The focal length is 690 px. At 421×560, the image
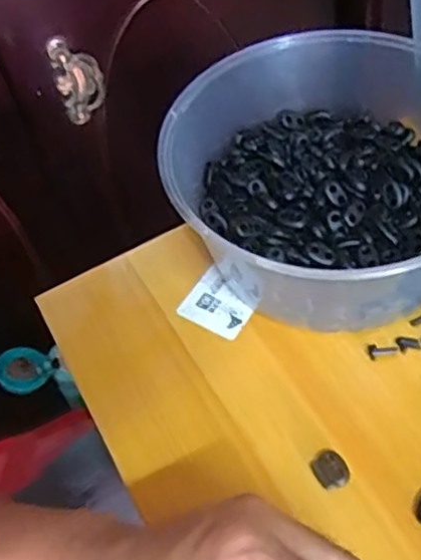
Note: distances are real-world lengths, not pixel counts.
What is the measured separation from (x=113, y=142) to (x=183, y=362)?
31.2 cm

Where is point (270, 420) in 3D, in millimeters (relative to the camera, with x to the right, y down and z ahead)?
(38, 87, 430)

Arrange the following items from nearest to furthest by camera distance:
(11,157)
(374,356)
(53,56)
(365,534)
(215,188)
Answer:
(365,534) → (374,356) → (215,188) → (53,56) → (11,157)

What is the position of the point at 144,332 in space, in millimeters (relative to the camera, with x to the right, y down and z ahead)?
(-45, 36, 478)

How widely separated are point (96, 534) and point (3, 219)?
1.457ft

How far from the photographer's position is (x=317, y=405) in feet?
1.416

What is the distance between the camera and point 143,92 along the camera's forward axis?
2.194ft

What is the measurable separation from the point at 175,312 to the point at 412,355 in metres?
0.165

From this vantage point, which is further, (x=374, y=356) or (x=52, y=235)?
(x=52, y=235)

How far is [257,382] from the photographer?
1.467 ft

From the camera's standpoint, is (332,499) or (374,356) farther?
(374,356)

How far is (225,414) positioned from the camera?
1.439 ft

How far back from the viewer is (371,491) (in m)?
0.396

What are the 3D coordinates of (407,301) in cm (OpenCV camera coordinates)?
(13.2, 1.4, 45.3)

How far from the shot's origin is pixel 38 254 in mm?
753

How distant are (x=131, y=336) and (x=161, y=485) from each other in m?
0.105

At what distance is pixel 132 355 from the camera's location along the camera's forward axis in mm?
470

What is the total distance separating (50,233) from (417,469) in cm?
47.6

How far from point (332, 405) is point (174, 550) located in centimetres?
16.8

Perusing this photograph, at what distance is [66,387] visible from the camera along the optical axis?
2.701 feet

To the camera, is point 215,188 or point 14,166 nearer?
point 215,188

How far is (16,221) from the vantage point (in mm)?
713

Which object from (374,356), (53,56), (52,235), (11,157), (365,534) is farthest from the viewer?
(52,235)
